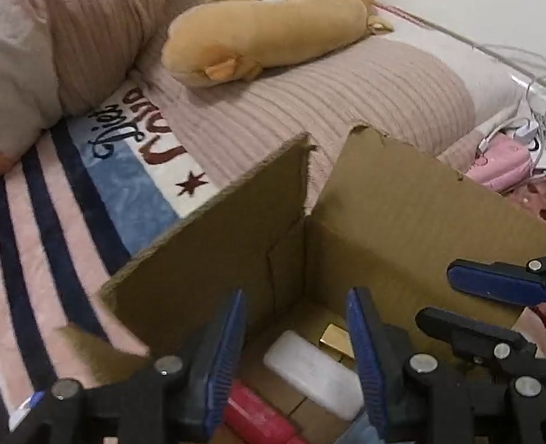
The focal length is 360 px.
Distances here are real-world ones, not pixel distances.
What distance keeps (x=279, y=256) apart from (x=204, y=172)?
0.22m

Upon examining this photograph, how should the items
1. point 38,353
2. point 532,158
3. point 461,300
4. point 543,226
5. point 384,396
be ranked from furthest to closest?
point 532,158, point 38,353, point 461,300, point 543,226, point 384,396

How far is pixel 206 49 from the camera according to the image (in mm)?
360

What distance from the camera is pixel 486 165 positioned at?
0.35m

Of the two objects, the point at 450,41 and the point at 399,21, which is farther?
the point at 399,21

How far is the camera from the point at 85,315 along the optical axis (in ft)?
1.00

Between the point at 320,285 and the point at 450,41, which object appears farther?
the point at 450,41

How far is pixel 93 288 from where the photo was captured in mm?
324

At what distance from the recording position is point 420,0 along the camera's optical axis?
488 mm

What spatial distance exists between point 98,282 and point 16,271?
0.12 metres

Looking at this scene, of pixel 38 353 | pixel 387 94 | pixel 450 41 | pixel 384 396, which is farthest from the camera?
pixel 450 41

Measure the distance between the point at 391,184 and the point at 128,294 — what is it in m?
0.15

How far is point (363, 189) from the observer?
20.8 centimetres

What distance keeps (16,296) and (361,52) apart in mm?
495

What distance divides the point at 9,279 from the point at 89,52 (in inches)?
12.70

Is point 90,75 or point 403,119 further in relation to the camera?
point 90,75

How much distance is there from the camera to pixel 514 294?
0.486 ft

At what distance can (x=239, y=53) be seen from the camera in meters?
0.37

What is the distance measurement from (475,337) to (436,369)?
8.1 cm

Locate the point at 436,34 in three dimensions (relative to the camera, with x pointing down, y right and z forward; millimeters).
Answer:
(-270, 232, 425)

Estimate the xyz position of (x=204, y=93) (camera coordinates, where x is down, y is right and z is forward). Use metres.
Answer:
(-0.163, -0.089, 0.432)

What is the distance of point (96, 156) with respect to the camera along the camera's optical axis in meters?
0.45

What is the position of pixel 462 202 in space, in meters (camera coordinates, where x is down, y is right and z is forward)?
(-0.010, 0.103, 0.176)
